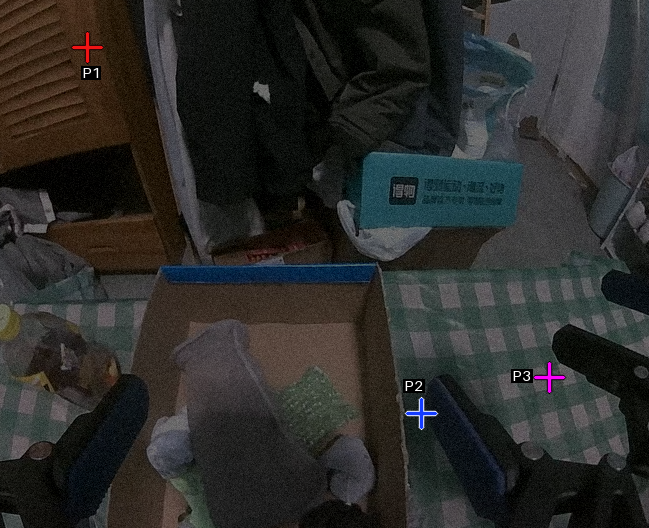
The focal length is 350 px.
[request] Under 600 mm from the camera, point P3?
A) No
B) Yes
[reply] B
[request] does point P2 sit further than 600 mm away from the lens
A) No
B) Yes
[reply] A
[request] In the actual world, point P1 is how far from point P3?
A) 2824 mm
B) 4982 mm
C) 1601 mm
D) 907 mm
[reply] D
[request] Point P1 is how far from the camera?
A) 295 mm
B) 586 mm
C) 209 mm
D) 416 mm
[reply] D
